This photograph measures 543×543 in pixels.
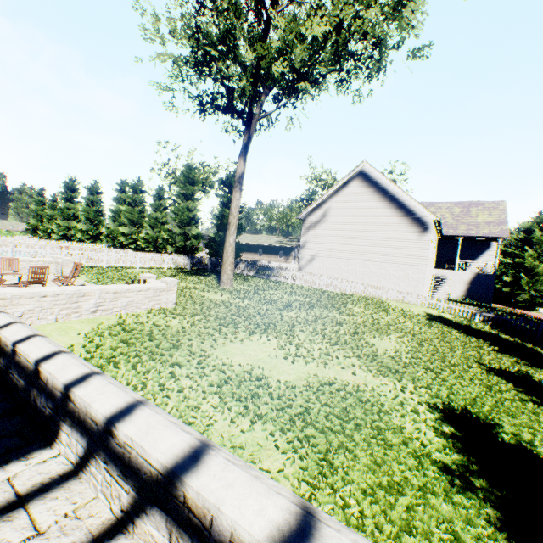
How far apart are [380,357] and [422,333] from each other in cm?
465

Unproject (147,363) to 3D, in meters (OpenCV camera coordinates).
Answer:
(-2.42, 1.79, 5.29)

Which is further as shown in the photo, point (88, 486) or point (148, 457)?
point (88, 486)

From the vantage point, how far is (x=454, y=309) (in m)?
17.8

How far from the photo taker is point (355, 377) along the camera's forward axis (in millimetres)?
6219

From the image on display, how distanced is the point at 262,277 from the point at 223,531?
24.2 meters

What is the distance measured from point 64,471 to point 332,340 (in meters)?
6.92

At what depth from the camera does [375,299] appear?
18625 millimetres

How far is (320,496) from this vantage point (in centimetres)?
306

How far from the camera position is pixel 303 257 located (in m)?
24.6

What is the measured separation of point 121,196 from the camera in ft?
144

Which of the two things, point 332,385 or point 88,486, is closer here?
point 88,486

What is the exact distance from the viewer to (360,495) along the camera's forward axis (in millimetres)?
3082

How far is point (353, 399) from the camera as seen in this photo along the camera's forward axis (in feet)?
17.2

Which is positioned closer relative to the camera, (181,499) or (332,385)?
(181,499)

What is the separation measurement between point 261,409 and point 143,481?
8.87ft

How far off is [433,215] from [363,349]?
14772 mm

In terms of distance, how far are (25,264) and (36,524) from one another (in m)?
16.5

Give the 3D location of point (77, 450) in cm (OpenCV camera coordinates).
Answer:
(-182, 168, 255)

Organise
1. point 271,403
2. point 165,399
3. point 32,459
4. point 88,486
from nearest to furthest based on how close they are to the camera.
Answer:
point 88,486
point 32,459
point 165,399
point 271,403

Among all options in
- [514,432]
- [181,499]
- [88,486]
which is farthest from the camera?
[514,432]

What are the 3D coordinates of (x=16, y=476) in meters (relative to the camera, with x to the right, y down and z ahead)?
(-2.30, 1.85, 2.45)

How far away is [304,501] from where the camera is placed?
1.60 m
